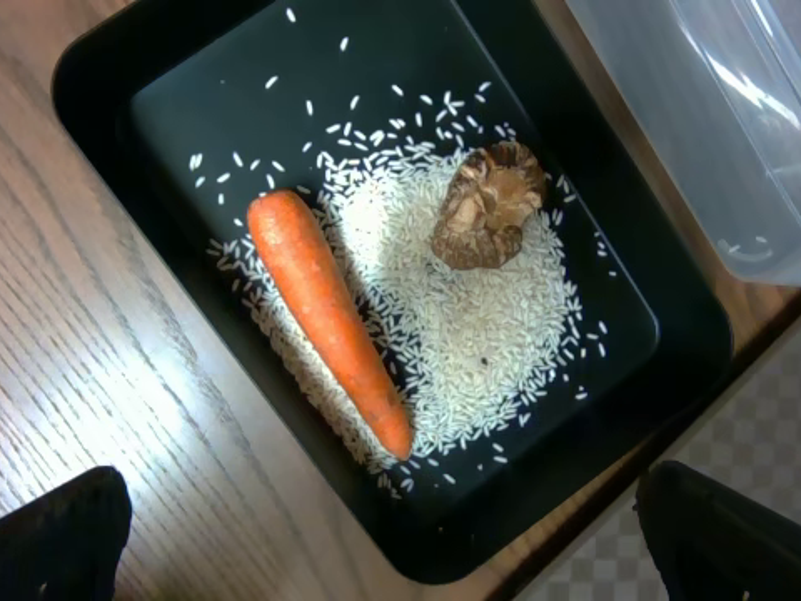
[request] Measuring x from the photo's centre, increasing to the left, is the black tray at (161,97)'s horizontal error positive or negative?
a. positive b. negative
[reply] a. positive
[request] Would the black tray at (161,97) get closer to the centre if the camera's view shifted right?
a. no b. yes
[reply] a. no
